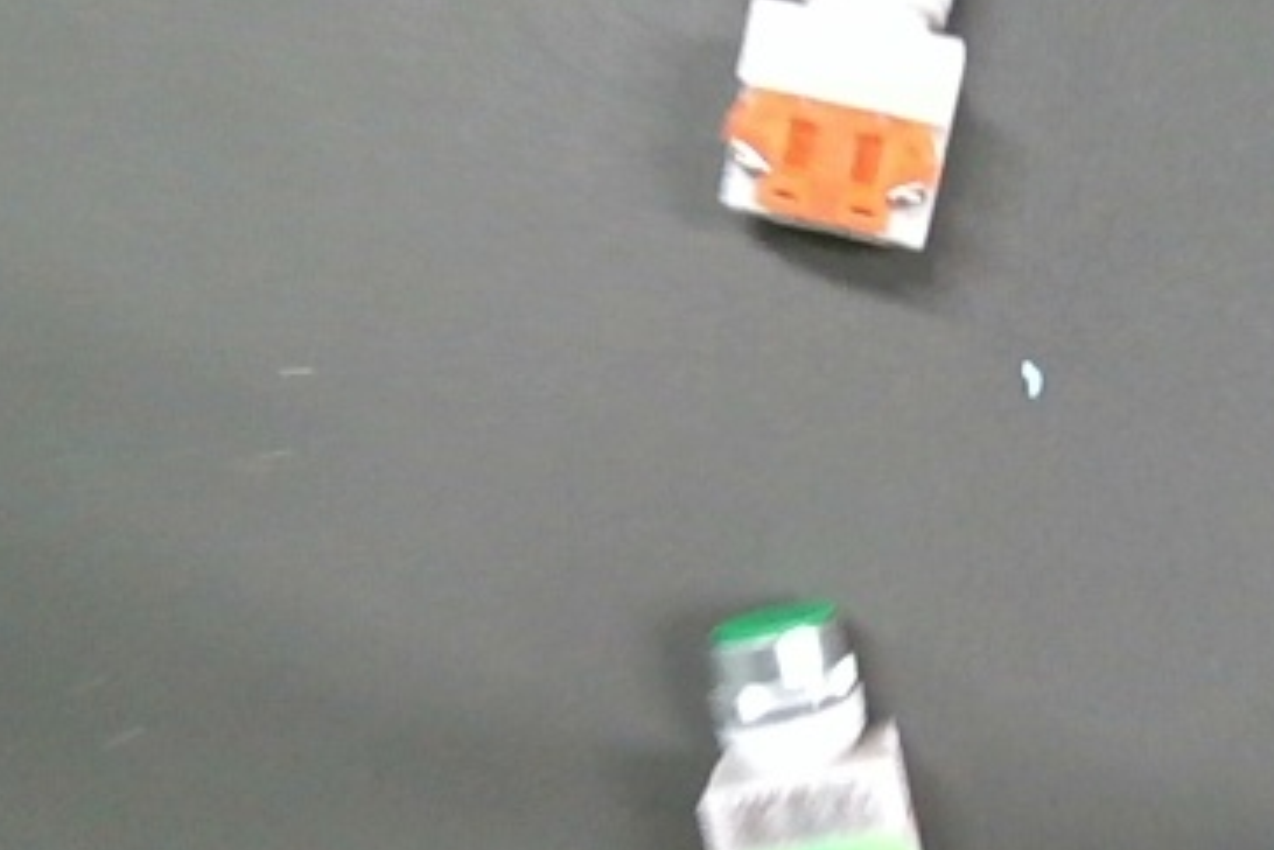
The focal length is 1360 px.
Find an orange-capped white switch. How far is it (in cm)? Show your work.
Position in the image: (848, 71)
Edge pixels: (749, 11), (964, 57)
Size in pixels = √((964 − 749)² + (57 − 11)²) = 220 px
Actual size ≈ 3.7 cm
Depth = focal length × actual size ÷ size in pixels = 1360 × 3.7 ÷ 220 = 22.9 cm
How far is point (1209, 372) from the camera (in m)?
0.259
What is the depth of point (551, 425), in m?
0.266
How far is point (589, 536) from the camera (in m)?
0.270
